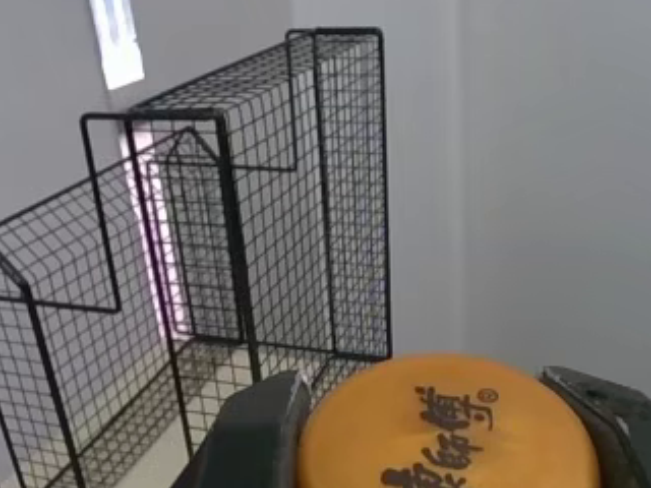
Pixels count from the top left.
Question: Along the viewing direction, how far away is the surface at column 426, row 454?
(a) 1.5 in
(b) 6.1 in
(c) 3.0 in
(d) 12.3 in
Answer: c

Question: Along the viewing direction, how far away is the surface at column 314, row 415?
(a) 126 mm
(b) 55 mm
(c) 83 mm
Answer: c

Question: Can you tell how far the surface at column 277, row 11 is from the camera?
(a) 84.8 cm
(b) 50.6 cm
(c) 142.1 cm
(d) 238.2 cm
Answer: a

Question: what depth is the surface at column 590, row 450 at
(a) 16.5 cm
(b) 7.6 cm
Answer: b

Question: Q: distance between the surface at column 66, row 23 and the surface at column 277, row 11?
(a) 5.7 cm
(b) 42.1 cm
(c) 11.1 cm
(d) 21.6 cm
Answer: d

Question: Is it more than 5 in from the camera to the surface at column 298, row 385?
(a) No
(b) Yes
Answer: a

